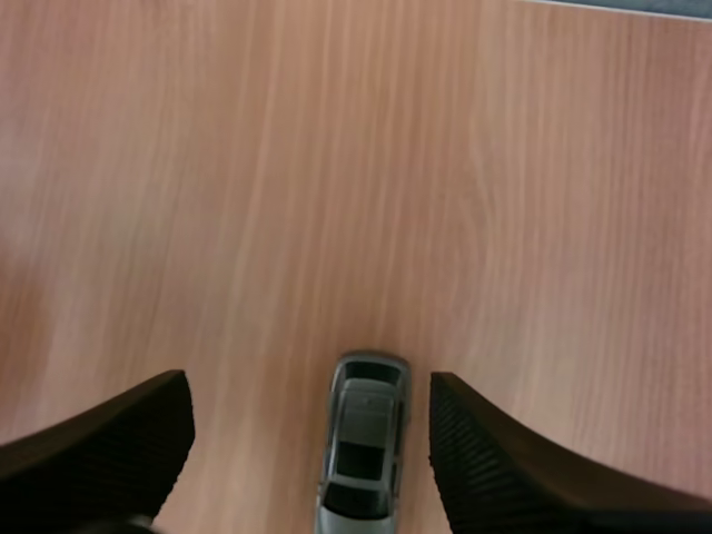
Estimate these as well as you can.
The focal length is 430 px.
Query: Does the surface at (512, 353) lie beyond 3 inches of the camera? (Y/N)
Result: Y.
Query: From this vantage point, how far off is the surface at (695, 267)? Reply in plain English.
Result: It's roughly 6.1 inches from the lens.
Query: For this image, determine the depth of the surface at (686, 101). Reply in plain English.
Result: Depth: 6.3 inches.
Query: What's the depth of the surface at (503, 37) in this frame? Reply in plain English.
Result: Around 6.5 inches.
